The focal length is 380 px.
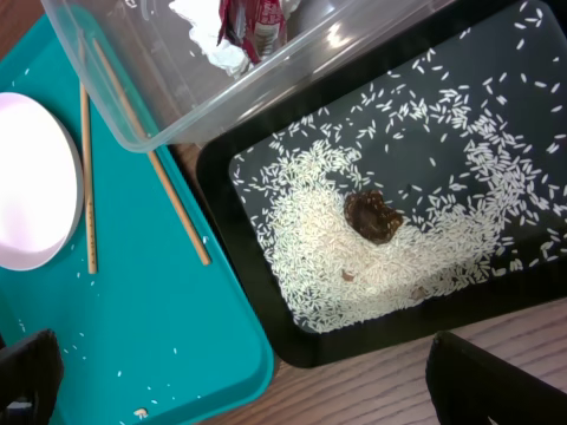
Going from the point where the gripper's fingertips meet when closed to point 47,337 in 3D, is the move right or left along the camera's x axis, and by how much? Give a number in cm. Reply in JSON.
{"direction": "left", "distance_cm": 4.5}

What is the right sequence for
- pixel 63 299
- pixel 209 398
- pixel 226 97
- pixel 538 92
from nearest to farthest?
pixel 226 97 → pixel 538 92 → pixel 209 398 → pixel 63 299

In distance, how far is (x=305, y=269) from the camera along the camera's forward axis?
0.319 meters

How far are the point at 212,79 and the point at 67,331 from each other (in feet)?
1.013

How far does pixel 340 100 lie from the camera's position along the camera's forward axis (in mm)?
299

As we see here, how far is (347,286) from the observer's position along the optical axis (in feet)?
1.022

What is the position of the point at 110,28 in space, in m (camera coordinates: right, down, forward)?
(-0.160, -0.170, 0.337)

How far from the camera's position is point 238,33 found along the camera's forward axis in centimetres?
22.0

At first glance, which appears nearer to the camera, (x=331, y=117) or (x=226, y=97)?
(x=226, y=97)

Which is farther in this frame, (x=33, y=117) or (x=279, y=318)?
(x=33, y=117)

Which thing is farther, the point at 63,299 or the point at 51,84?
the point at 63,299

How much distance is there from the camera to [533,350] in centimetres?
28.6

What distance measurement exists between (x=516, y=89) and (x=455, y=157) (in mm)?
56

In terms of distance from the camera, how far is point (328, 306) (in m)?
0.318

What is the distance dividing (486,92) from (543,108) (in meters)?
0.035

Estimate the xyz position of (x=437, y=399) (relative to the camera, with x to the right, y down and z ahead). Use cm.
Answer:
(3.6, 4.4, 9.4)

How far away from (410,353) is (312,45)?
238 millimetres

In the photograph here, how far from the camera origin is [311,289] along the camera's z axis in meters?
0.320

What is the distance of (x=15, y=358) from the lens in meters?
0.072

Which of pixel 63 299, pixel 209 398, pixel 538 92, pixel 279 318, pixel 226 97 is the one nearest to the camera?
pixel 226 97

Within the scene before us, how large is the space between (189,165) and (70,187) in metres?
0.138

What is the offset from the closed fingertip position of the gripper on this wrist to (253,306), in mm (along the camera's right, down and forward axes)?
(-15, 42, 216)

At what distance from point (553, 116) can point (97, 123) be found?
36.9 centimetres

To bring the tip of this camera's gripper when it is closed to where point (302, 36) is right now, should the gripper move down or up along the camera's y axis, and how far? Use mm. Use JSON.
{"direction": "up", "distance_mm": 125}

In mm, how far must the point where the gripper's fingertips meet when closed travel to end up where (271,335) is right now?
225

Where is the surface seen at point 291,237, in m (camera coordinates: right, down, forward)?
(0.006, 0.021, 0.320)

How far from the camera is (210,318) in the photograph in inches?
13.69
